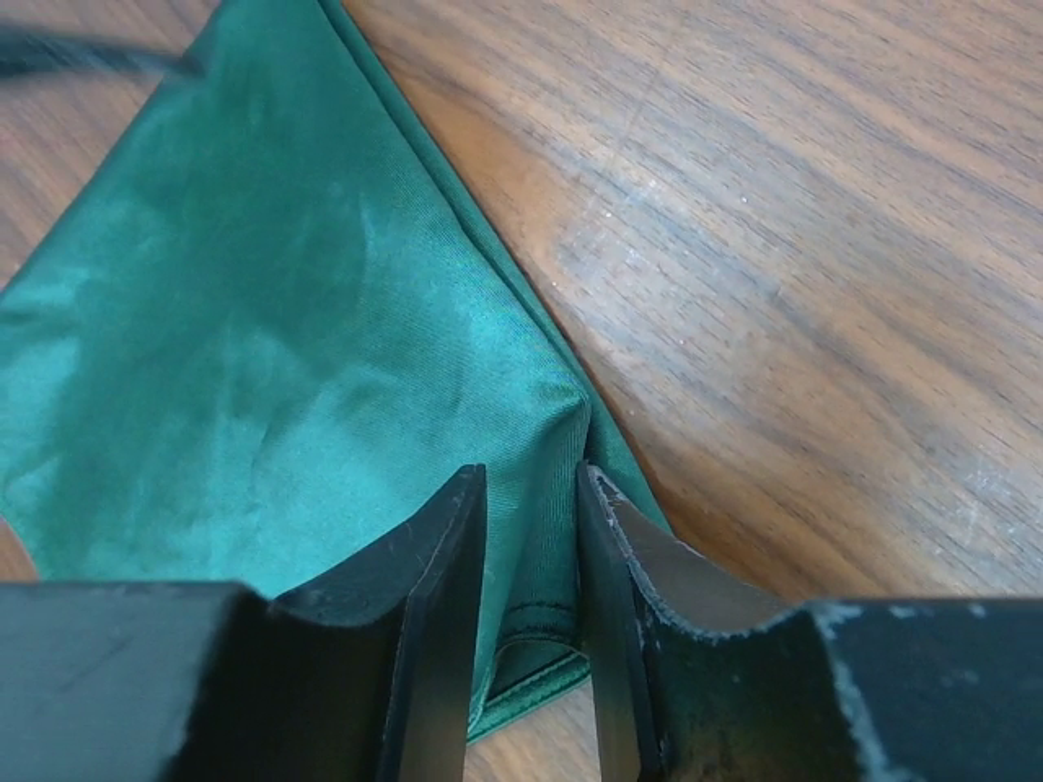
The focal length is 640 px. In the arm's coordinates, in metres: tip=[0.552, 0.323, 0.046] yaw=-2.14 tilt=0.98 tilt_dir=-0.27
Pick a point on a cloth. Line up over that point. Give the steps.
Cloth: at (272, 325)
Going straight down, the gripper lands at: (554, 473)
Offset right in the picture ≈ -0.103 m
Offset up in the picture ≈ 0.046 m
Picture right, in the arm's axes = (cos(yaw), sin(yaw)) = (cos(-2.14), sin(-2.14)) = (-0.539, -0.842)
Picture up, in the arm's axes = (-sin(yaw), cos(yaw)) = (0.842, -0.539)
Move = offset right × picture right + offset up × picture up = -0.103 × (-0.539, -0.842) + 0.046 × (0.842, -0.539) = (0.094, 0.062) m
Target = tip + move = (0.552, 0.323) + (0.094, 0.062) = (0.646, 0.385) m
Distance to move = √(0.094² + 0.062²) = 0.113 m
Lined up before the move (within 0.02 m)? 0.113 ≥ 0.02, so no
